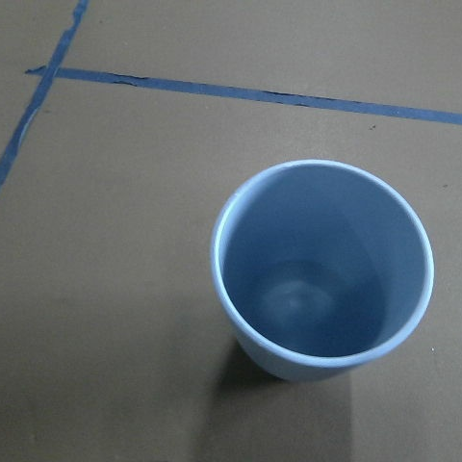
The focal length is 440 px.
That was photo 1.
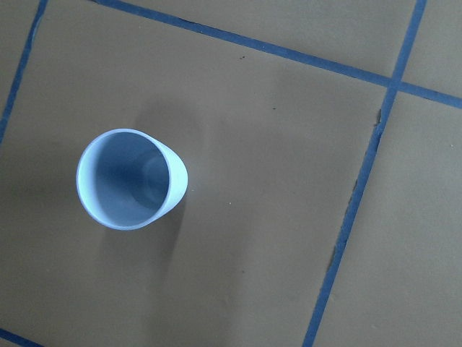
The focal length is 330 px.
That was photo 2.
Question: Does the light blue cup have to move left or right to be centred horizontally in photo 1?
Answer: Left

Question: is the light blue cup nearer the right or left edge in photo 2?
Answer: Left

